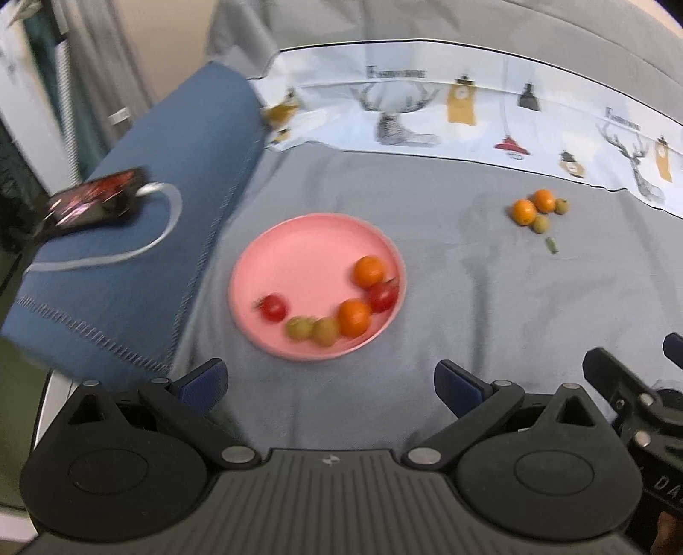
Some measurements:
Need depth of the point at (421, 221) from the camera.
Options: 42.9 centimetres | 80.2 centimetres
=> 42.9 centimetres
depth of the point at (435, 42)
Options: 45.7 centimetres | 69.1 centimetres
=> 45.7 centimetres
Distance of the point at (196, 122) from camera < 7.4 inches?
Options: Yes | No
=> No
